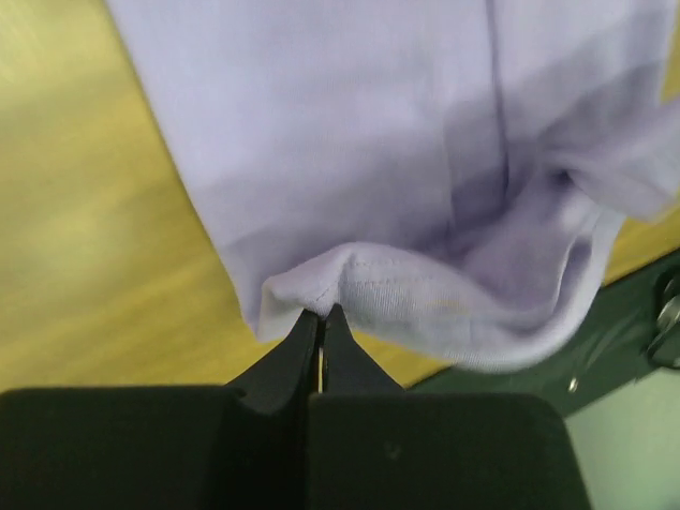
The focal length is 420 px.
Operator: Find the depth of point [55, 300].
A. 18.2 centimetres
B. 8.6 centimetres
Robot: A
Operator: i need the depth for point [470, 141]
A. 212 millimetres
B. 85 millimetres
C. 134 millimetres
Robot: A
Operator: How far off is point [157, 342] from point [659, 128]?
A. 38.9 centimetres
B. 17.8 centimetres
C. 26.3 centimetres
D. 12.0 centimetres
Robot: C
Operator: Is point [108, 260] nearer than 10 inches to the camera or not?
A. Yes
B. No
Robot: A
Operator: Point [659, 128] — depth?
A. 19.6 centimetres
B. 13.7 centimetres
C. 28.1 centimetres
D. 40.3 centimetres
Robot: A
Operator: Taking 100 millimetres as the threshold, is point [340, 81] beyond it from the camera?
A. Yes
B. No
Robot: A
